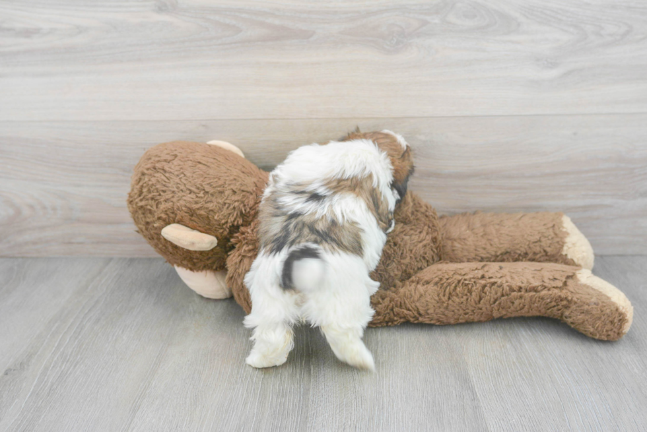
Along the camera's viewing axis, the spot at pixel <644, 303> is 67 centimeters out.
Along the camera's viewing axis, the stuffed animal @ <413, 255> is 65 centimeters out.
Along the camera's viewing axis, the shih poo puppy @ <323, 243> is 54 centimeters out.
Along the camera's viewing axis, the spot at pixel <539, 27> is 65 centimeters out.
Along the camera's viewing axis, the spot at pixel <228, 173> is 63 centimeters out.
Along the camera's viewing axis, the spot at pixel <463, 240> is 69 centimeters out.
